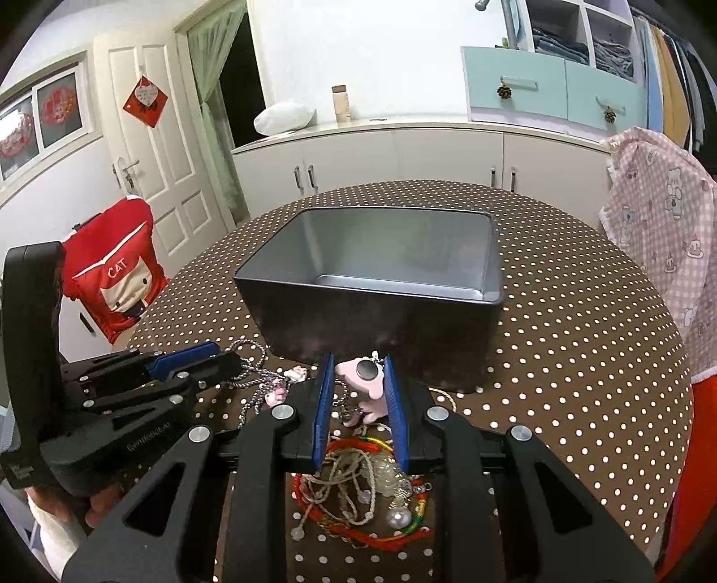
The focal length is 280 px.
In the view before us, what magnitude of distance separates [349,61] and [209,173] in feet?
4.758

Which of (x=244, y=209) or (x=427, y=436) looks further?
(x=244, y=209)

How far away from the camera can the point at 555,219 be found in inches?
11.08

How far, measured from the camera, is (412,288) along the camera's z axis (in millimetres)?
217

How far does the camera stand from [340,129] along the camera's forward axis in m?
0.876

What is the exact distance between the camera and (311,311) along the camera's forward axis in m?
0.138

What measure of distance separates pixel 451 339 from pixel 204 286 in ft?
0.864

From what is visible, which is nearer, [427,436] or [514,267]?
[427,436]

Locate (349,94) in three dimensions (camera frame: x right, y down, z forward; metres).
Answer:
(-0.045, -1.013, 1.158)

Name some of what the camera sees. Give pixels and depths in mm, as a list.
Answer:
- pink charm (364, 377): 117 mm

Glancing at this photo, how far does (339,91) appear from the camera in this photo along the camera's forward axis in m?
1.050

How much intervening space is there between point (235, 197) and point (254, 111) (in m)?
0.770

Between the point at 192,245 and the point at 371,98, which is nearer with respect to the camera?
the point at 371,98

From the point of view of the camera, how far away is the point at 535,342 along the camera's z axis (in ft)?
0.511

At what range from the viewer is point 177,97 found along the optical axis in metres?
1.324

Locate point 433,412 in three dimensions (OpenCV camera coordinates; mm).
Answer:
(24, 37, 79)

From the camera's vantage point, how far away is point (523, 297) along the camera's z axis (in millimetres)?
191

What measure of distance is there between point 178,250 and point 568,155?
86.47 inches
